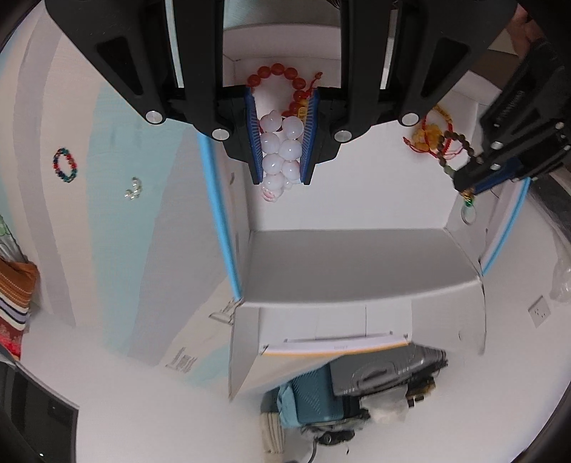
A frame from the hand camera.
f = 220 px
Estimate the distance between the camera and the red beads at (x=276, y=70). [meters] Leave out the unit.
0.179
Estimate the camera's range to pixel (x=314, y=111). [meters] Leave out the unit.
0.068
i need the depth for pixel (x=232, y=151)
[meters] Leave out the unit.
0.089
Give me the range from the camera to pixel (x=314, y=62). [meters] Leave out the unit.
0.176
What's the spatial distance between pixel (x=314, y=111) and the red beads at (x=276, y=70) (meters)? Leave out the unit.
0.163
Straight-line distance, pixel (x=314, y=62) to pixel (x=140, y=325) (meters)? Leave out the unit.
0.796
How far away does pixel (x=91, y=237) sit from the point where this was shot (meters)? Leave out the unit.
0.330
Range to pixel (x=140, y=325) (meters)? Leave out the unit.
0.571
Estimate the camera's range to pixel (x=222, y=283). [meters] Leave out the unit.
0.400
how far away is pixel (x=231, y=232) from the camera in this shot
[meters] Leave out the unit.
0.181
